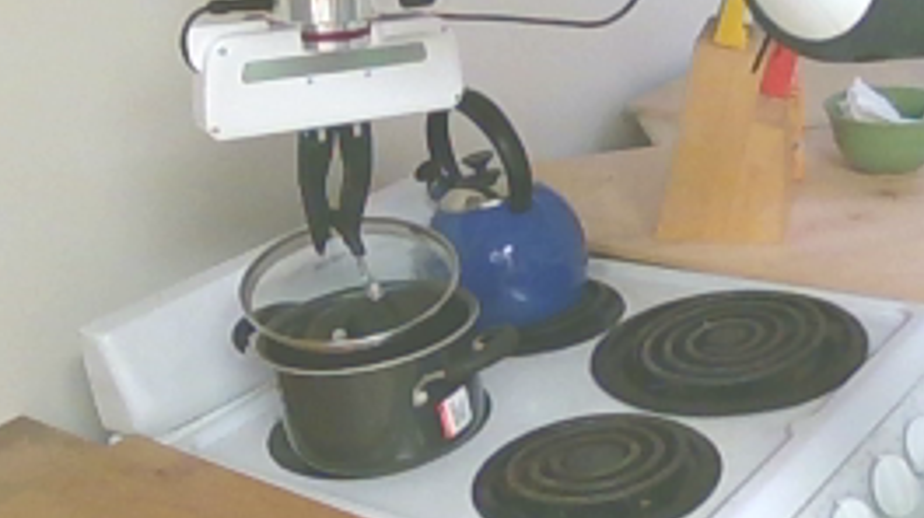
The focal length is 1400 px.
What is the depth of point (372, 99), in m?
1.03
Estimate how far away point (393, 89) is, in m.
1.04
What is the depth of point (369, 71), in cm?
102.4
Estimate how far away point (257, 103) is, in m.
0.99
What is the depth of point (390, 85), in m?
1.03
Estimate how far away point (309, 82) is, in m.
1.00
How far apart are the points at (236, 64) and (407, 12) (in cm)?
12.7
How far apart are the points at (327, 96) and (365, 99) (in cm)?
3.0
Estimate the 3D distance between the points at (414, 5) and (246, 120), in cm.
14.6
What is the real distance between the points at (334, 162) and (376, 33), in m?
0.10
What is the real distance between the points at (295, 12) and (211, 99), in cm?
8.4
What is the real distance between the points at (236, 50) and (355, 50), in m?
0.09
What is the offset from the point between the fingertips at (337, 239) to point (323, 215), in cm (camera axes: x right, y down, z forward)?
-0.6, -1.7, -2.4
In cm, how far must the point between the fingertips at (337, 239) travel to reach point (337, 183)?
4.4
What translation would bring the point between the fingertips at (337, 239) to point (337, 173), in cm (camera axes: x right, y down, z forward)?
0.3, -4.9, -1.7
